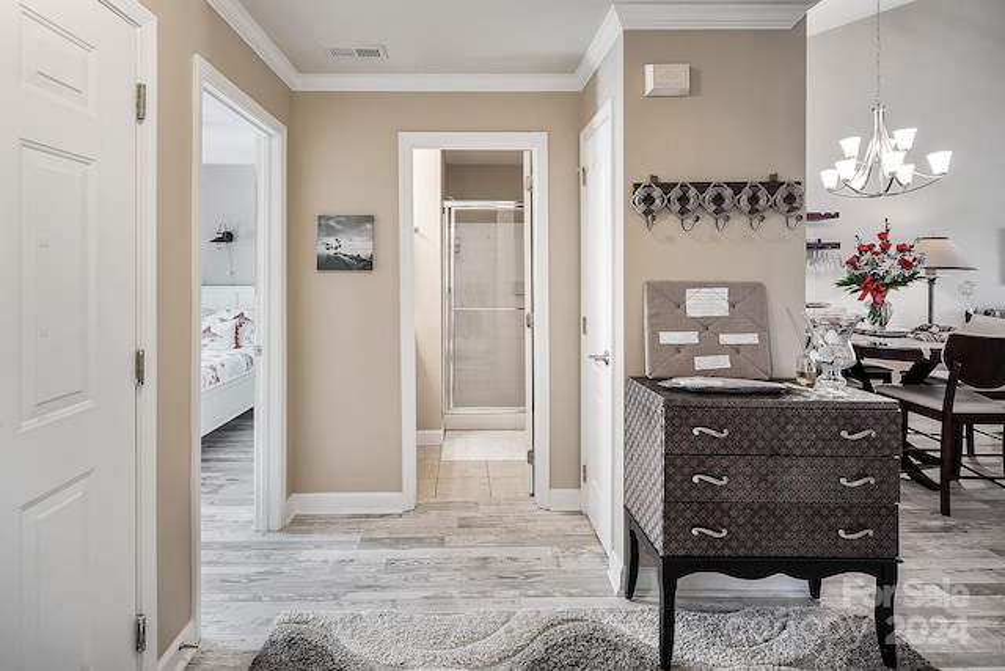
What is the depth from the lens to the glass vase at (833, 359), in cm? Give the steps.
Opposite edges: (833, 313), (833, 394)
Actual size across the view ≈ 30.5 cm
Size in the image = 394 - 313 = 81 px
Focal length ≈ 620 px
Depth = focal length · actual size / size in the image = 620 · 30.5 / 81 = 233.5 cm
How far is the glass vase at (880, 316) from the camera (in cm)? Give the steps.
Opposite edges: (885, 298), (884, 329)
Actual size across the view ≈ 24.9 cm
Size in the image = √((885 - 884)² + (329 - 298)²) = 31 px
Depth = focal length · actual size / size in the image = 620 · 24.9 / 31 = 498.0 cm
